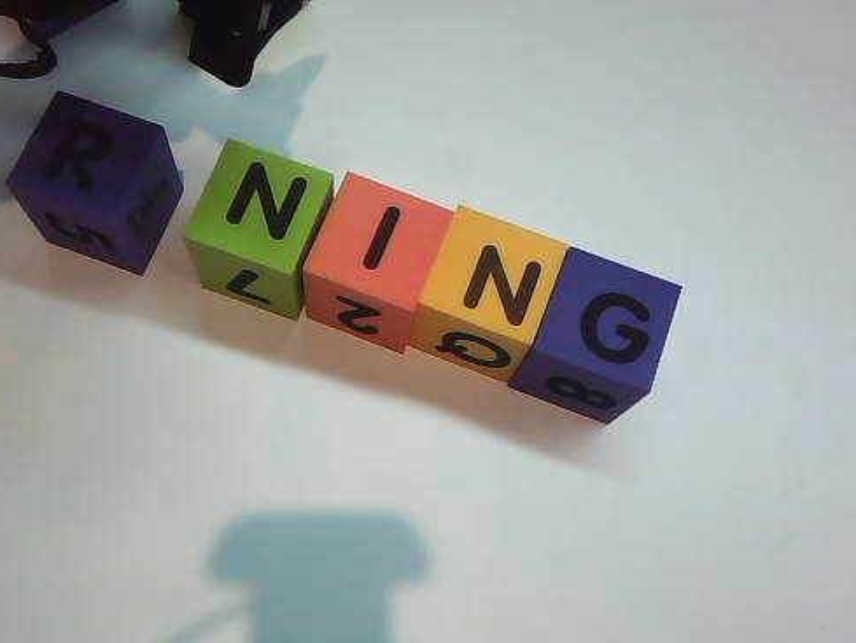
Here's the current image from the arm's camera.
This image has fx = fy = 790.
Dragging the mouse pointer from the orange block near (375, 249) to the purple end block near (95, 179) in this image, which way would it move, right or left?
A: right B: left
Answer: B
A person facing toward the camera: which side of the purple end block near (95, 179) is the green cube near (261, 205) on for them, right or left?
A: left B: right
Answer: A
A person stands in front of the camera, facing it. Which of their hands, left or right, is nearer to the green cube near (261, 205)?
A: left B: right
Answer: B
